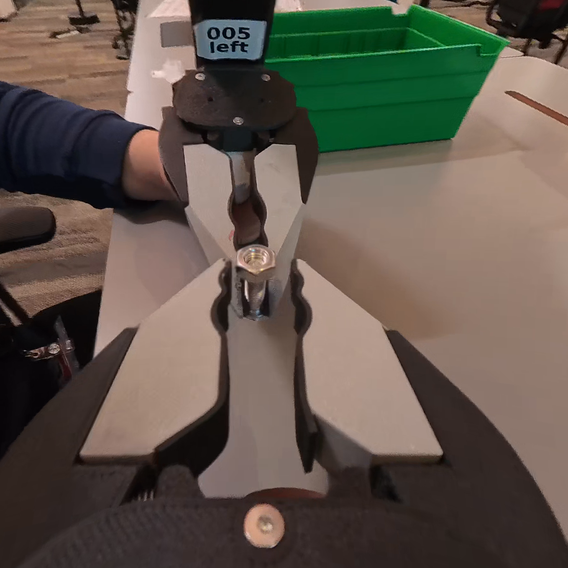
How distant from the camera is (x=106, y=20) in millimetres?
4313

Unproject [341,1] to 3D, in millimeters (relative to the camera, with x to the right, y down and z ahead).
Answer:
(174, -868, 1088)

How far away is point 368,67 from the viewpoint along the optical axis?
1.147 feet

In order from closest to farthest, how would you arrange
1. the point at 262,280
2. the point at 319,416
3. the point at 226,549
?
1. the point at 226,549
2. the point at 319,416
3. the point at 262,280

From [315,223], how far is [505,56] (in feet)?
2.164

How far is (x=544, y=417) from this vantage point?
20.4 centimetres

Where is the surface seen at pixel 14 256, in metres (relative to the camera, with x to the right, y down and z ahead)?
(-1.149, -0.111, 1.363)

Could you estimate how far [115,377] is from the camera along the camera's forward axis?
0.249 ft

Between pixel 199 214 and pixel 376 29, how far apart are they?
50.6 cm

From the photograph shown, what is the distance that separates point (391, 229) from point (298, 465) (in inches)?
8.86

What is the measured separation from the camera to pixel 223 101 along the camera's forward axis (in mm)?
202

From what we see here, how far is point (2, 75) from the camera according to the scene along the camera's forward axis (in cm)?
291.0

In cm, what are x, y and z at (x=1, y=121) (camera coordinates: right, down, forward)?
(-26.1, -14.9, 30.0)

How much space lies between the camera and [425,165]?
0.406 metres

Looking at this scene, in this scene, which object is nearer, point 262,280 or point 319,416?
point 319,416

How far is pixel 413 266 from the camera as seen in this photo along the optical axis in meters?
0.289

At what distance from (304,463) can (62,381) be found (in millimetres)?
329

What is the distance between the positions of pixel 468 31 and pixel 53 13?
646.4 centimetres

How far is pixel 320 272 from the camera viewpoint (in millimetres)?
281

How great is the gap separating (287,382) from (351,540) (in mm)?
167

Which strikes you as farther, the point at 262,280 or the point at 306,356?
the point at 262,280

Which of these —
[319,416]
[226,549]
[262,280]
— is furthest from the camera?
[262,280]

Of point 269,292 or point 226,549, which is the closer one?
point 226,549
